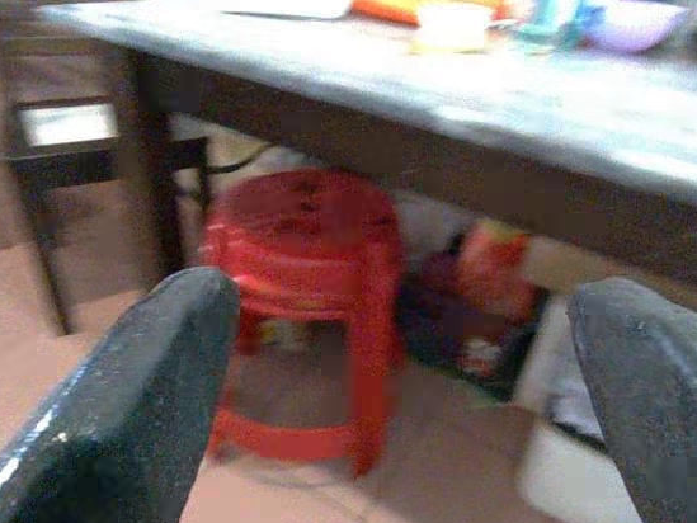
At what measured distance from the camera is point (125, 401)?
0.061m

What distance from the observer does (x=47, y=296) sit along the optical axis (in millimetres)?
1114

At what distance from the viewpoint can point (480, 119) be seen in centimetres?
40.0

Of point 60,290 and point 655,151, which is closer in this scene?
point 655,151

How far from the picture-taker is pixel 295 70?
1.548 feet

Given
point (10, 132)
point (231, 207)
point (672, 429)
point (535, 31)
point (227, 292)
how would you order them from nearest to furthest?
point (672, 429), point (227, 292), point (535, 31), point (231, 207), point (10, 132)

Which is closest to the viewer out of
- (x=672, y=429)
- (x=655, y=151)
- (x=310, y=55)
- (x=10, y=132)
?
(x=672, y=429)

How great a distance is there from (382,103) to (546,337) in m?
0.698

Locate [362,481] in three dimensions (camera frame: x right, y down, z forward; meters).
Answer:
(0.027, 0.400, 0.929)

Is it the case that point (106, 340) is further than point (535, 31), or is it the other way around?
point (535, 31)

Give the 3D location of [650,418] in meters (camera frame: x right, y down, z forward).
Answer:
(0.044, 0.023, 0.073)

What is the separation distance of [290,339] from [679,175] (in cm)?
94.8

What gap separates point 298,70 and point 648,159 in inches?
11.72

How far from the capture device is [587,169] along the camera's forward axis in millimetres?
374

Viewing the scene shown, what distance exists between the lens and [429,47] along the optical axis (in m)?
0.626

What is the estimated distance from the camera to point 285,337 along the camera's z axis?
46.81 inches

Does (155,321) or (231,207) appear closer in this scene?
(155,321)

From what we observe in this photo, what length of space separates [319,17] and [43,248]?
2.379 ft

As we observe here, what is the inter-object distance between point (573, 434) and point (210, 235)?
2.069 feet

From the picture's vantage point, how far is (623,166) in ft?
1.178

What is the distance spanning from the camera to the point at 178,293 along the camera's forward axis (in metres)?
0.081

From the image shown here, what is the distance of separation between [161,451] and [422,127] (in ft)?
1.395

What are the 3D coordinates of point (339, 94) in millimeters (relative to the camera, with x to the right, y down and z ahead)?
(-7, -147, 456)
